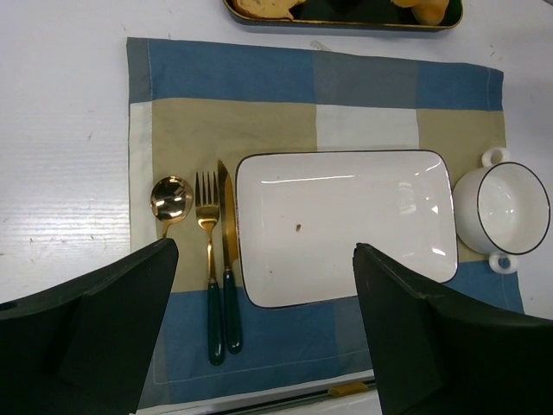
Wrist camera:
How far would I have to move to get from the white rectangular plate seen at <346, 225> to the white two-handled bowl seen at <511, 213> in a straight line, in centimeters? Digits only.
22.7
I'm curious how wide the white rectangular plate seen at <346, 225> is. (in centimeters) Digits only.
15.7
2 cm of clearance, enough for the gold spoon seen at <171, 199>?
No.
